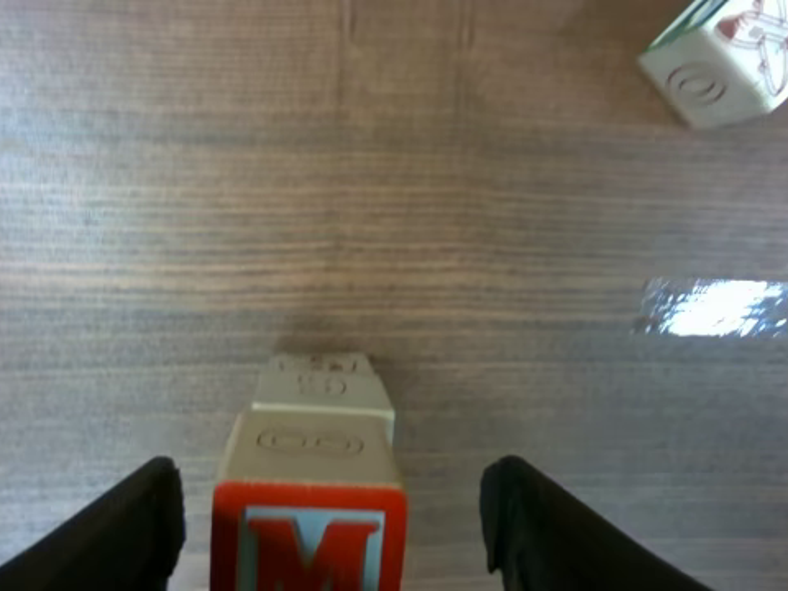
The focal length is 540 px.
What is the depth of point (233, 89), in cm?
15.9
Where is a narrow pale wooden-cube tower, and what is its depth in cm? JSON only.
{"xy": [309, 501], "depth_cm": 8.2}
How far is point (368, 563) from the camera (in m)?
0.08
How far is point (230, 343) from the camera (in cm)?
16.8
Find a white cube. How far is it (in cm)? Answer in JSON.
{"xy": [742, 48], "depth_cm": 13.4}
